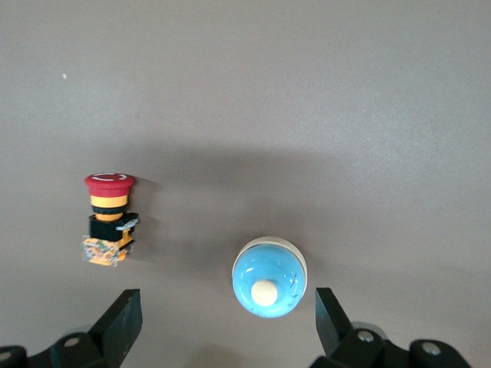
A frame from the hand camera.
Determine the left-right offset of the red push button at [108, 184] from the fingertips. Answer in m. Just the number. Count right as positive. -0.103
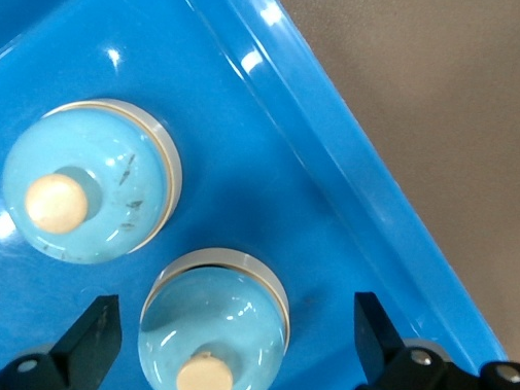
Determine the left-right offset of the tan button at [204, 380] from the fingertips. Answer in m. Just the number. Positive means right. -0.010
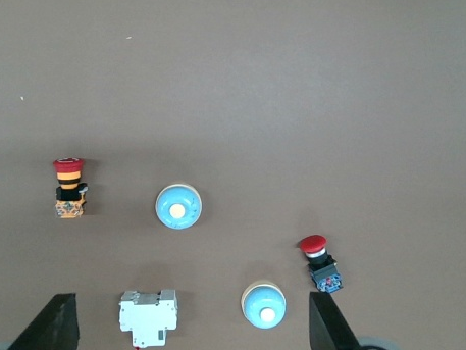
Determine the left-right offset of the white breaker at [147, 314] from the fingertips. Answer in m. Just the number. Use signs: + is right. -0.083
